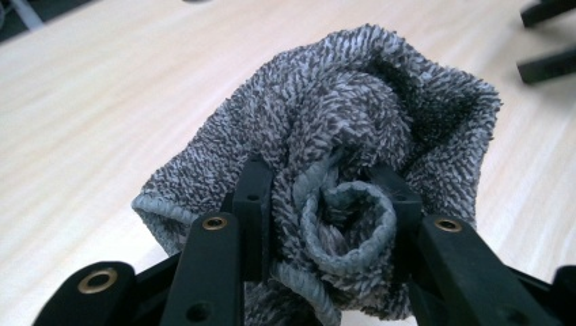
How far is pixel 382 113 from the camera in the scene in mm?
93

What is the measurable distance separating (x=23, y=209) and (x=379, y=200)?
25.9cm

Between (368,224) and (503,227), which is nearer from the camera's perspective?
(368,224)

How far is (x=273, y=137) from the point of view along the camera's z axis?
0.311ft

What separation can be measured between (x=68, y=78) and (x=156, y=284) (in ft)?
1.04

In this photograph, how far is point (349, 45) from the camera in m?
0.10

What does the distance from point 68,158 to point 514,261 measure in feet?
1.10

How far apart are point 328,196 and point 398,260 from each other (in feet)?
0.08

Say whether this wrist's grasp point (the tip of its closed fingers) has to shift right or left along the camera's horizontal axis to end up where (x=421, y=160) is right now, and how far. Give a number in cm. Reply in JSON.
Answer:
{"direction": "right", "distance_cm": 3.6}

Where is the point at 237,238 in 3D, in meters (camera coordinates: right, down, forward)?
(-0.011, 0.017, 0.065)

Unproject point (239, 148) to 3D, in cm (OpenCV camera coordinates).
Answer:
(-1.7, -0.5, 10.5)

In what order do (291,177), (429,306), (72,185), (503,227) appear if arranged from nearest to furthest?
(429,306) < (291,177) < (503,227) < (72,185)

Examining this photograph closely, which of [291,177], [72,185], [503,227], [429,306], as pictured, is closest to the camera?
[429,306]

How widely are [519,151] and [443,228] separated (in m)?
0.22

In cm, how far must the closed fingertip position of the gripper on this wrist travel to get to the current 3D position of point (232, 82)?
20.0

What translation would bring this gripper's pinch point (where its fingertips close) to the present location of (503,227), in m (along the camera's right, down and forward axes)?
(0.136, 0.037, 0.085)

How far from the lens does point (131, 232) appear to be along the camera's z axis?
203 millimetres

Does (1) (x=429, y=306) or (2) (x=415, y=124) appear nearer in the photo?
(1) (x=429, y=306)

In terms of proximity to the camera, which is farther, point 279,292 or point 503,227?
point 503,227

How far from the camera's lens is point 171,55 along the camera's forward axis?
308mm

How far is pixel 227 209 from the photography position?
0.09 m

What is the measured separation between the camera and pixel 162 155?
0.781ft

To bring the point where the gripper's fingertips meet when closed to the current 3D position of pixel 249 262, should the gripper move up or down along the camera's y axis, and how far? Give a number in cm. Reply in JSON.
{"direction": "down", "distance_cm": 2.0}

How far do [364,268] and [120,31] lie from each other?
376 mm

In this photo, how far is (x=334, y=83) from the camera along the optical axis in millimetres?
95

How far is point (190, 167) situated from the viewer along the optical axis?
106mm

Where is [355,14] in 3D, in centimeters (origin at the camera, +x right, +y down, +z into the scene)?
(8.0, -17.2, 34.0)
